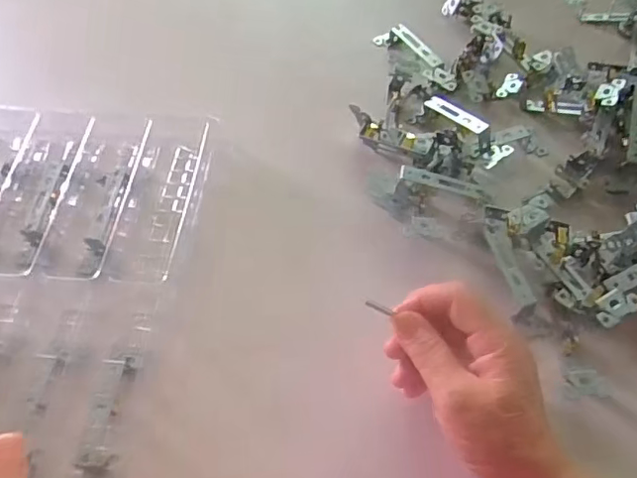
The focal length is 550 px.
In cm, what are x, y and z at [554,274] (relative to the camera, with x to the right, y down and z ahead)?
(17.5, 2.6, 39.9)

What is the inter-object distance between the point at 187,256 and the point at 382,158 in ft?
0.621

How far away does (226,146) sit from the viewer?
0.530m

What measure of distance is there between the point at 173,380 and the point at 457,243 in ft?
0.773

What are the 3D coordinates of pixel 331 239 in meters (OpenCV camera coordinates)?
(0.011, 0.000, 0.465)

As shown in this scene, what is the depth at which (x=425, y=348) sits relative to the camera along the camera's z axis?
33.6 cm

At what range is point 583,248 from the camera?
399 mm

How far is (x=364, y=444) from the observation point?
0.374 meters

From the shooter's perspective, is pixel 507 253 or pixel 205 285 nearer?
pixel 507 253

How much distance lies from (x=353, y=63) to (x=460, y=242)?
24.3 cm

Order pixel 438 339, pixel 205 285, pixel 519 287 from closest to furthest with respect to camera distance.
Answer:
1. pixel 438 339
2. pixel 519 287
3. pixel 205 285

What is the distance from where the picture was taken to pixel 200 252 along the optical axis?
467 mm

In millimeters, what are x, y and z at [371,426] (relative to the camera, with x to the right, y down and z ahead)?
(36, 127, 374)

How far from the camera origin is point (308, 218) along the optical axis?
48.4cm

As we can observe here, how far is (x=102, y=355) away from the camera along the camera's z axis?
427mm

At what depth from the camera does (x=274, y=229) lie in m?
0.481

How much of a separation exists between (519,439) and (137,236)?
1.095 ft

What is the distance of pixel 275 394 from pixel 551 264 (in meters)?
0.223

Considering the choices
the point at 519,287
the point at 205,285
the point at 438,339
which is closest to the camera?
the point at 438,339

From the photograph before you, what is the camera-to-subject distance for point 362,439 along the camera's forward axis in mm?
374

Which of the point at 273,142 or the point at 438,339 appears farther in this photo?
the point at 273,142

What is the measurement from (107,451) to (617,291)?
35.5 centimetres

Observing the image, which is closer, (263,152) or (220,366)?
(220,366)
